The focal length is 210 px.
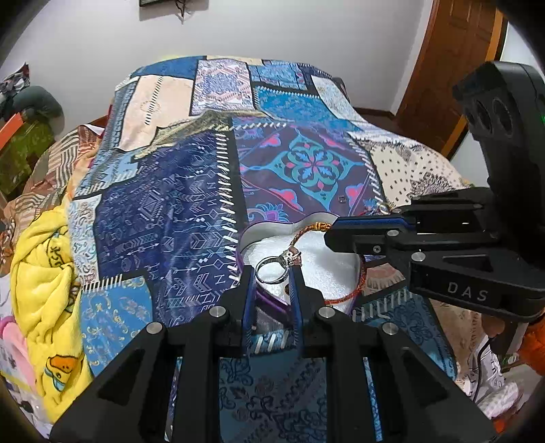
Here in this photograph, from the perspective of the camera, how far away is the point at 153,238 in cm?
18.3

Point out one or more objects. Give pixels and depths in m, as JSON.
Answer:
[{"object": "bed", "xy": [163, 190], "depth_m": 0.201}]

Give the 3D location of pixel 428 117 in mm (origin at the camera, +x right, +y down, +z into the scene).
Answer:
(1438, -947, 1375)

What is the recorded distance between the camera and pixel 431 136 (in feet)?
4.64

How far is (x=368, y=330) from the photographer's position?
0.07 meters

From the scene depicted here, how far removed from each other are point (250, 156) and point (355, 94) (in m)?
1.86

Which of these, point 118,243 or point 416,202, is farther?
point 118,243

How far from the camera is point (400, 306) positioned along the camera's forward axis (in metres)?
0.16

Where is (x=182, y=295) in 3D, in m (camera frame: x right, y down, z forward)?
(-0.076, 0.064, 0.156)

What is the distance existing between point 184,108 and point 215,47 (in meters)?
0.94

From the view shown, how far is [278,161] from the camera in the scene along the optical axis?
0.25 meters

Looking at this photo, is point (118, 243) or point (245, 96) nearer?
point (118, 243)

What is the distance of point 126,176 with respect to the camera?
0.24 m

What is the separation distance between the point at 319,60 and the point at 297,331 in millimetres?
1706

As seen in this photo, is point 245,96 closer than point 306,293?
No

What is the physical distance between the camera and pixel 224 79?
518mm

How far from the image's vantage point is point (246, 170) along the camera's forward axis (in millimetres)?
236

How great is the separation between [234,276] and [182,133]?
0.950 ft
